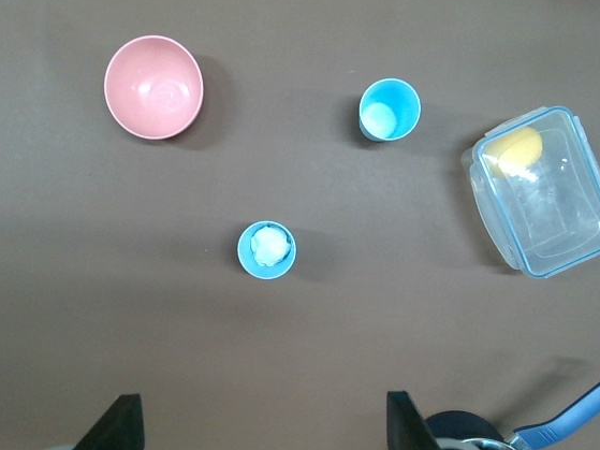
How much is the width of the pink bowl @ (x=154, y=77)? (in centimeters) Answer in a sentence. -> The true width of the pink bowl @ (x=154, y=77) is 13.4 cm.
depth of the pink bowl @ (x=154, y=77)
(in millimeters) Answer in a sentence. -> Seen from the camera, the pink bowl @ (x=154, y=77) lies at a depth of 589 mm.
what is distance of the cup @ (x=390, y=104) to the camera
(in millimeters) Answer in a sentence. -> The distance from the camera to the cup @ (x=390, y=104) is 582 mm.
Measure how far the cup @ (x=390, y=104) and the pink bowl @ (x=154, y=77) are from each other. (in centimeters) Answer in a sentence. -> The cup @ (x=390, y=104) and the pink bowl @ (x=154, y=77) sit about 33.7 cm from each other.
